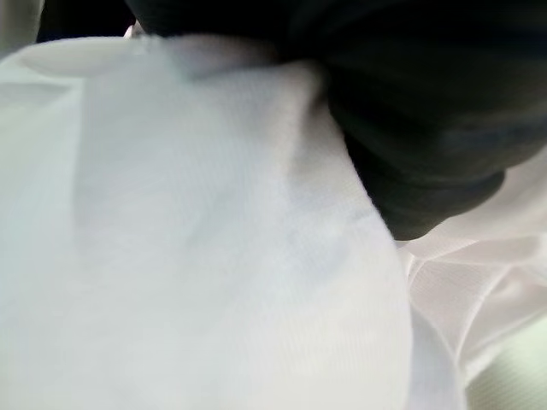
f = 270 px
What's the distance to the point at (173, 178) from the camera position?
7.1 cm

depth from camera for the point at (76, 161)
6.7 cm

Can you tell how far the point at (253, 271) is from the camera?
6.9 cm

